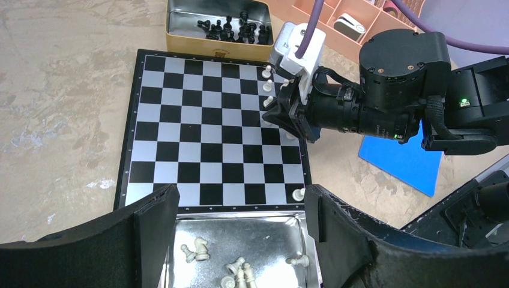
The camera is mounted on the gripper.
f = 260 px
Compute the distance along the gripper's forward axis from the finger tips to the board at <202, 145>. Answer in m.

0.184m

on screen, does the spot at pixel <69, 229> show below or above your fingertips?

below

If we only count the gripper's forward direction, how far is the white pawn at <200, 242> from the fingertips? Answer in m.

0.056m

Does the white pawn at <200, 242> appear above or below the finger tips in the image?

below

